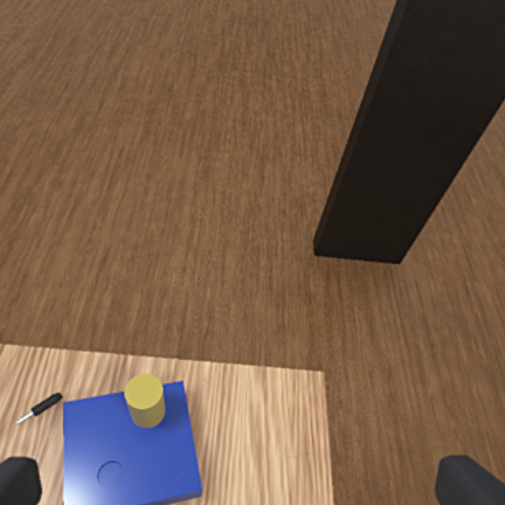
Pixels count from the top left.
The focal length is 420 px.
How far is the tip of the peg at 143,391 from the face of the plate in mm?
54 millimetres
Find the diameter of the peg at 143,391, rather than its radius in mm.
35 millimetres
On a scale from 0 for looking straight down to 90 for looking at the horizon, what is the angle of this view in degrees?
42 degrees
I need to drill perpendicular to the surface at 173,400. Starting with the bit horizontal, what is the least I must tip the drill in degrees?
89 degrees
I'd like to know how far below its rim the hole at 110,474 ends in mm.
4 millimetres
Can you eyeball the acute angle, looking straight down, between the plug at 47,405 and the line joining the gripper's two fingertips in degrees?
42 degrees
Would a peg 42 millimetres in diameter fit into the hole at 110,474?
nope
